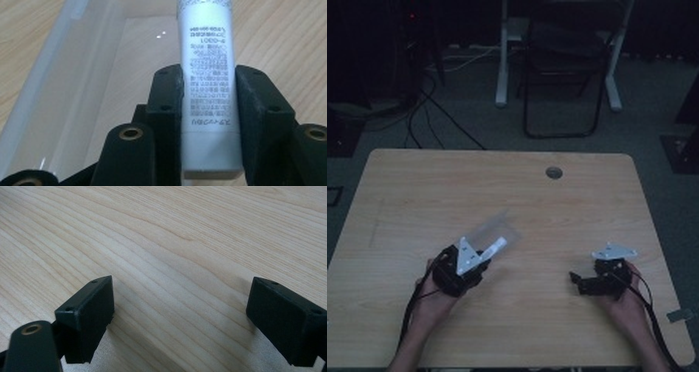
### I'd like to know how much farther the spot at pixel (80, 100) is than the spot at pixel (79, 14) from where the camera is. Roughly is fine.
2 in

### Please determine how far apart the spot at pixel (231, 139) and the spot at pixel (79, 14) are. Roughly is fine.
3 in

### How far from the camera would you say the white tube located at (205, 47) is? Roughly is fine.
4 in

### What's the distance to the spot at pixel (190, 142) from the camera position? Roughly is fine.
4 in

